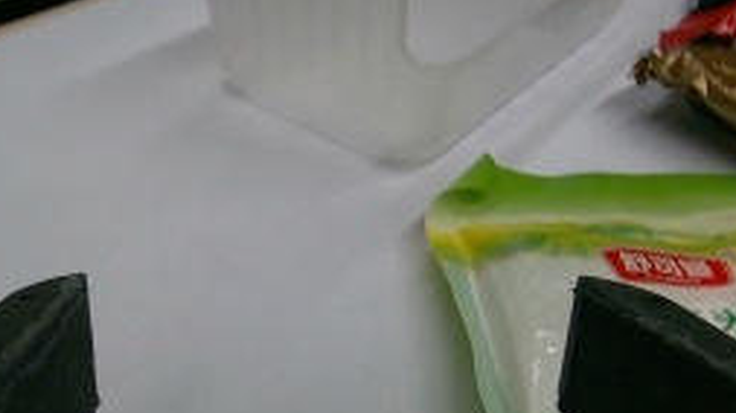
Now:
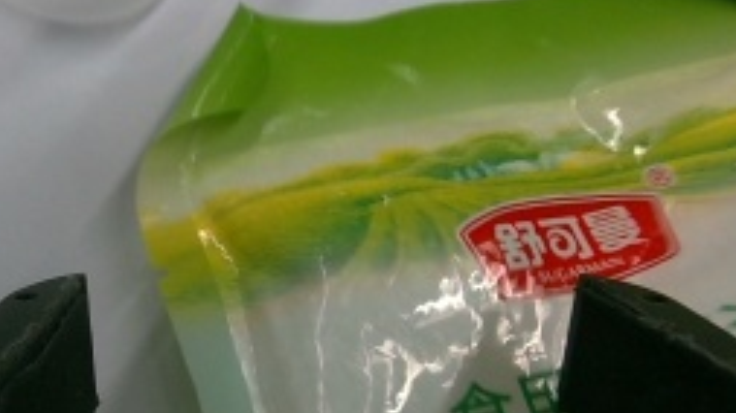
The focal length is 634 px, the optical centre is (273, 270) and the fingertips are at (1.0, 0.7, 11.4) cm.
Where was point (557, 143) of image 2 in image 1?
[665, 231]
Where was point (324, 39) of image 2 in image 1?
[531, 175]
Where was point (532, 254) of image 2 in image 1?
[642, 267]
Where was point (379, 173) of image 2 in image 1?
[554, 227]
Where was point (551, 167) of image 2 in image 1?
[658, 239]
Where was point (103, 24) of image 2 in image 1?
[409, 161]
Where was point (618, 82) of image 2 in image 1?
[710, 212]
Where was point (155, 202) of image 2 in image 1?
[434, 226]
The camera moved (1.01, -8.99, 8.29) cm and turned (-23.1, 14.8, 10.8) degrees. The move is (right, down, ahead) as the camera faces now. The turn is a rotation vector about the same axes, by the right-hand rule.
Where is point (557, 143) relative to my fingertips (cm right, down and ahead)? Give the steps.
Match in image 1: (665, 231)
Lens distortion: small
Without the rotation = (665, 231) rotated by (23.1, -14.8, -10.8) degrees = (462, -88)
Disparity in y = -88 − 143 = -231 px
Pixels from centre = -88 − 270 = -358 px
Depth = (focal length × move down − pixels from centre × move ahead) ÷ disparity = (634 × (-8.99) − (-358) × 8.29) ÷ (-231) = (-5699.66 − (-2967.82)) ÷ (-231) = -2731.84 ÷ (-231) = 11.8 cm
Right of the camera = (x − centre x) × depth ÷ focal length = (557 − 273) × 11.8 ÷ 634 = 5.3 cm
Down from the camera = (y − centre y) × depth ÷ focal length = (143 − 270) × 11.8 ÷ 634 = -2.4 cm
Offset = (right, down, depth) − fingertips = (5.3, -2.4, 11.8) − (1.0, 0.7, 11.4) = (4.3, -3.1, 0.4) cm
Between the fingers? no
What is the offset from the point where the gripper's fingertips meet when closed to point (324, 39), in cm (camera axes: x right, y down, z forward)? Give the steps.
Match in image 1: (531, 175)
Lens distortion: small
Without the rotation = (531, 175) rotated by (23.1, -14.8, -10.8) degrees = (331, -141)
Disparity in y = -141 − 39 = -180 px
Pixels from centre = -141 − 270 = -411 px
Depth = (focal length × move down − pixels from centre × move ahead) ÷ disparity = (634 × (-8.99) − (-411) × 8.29) ÷ (-180) = (-5699.66 − (-3407.19)) ÷ (-180) = -2292.47 ÷ (-180) = 12.7 cm
Right of the camera = (x − centre x) × depth ÷ focal length = (324 − 273) × 12.7 ÷ 634 = 1.0 cm
Down from the camera = (y − centre y) × depth ÷ focal length = (39 − 270) × 12.7 ÷ 634 = -4.6 cm
Offset = (right, down, depth) − fingertips = (1.0, -4.6, 12.7) − (1.0, 0.7, 11.4) = (0.0, -5.3, 1.3) cm
Between the fingers? no
